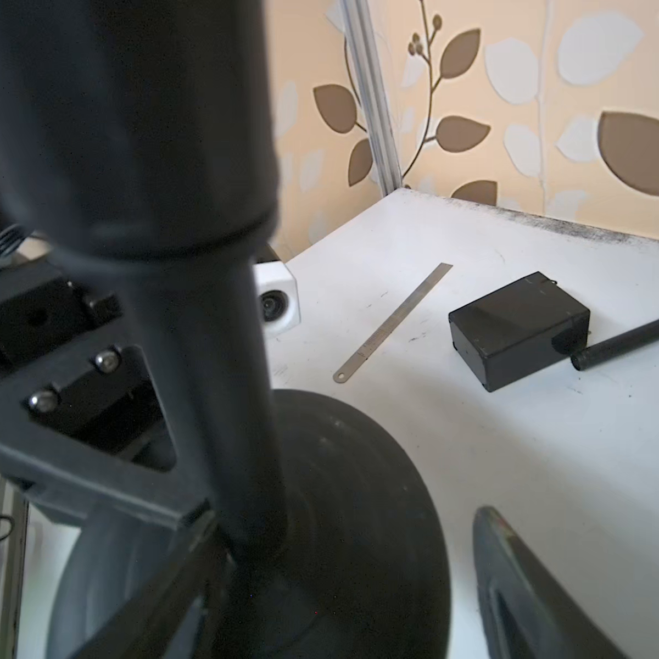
Gripper stays still; the black box near (520,328) moves. Left or right in the image to align? Answer: left
Suppose the gripper extends 500 mm forward. Do the fingertips end up beyond the point level with the thin metal strip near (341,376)? Reply YES or NO. Answer: YES
State whether the thin metal strip lies to the right or left of the black box near (520,328) as seen in the image. Answer: left
